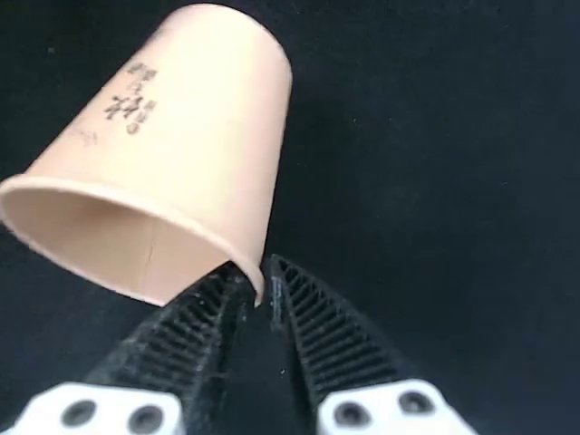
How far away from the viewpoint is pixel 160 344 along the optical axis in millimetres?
96

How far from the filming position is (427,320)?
0.870 ft

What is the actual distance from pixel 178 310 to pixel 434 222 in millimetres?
200

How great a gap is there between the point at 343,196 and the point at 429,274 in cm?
7.7

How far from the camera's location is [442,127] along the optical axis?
258 mm

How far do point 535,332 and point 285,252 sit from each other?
0.188 meters

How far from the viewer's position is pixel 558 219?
11.18 inches

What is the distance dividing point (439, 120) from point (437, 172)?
0.032 metres

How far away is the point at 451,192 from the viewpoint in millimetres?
264

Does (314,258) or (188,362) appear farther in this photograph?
(314,258)

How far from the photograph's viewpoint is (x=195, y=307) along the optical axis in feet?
0.349

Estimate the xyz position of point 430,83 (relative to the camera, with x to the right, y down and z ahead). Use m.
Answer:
(0.089, -0.079, 0.253)

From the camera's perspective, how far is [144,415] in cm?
7.6

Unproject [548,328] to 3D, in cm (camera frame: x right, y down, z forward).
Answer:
(18.4, 8.1, 28.7)

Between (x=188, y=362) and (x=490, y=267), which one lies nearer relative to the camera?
(x=188, y=362)

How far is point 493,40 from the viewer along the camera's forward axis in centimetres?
26.1

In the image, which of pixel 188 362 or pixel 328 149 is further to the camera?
pixel 328 149

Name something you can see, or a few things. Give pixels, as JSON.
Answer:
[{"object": "tan paper cup", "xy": [173, 173]}]
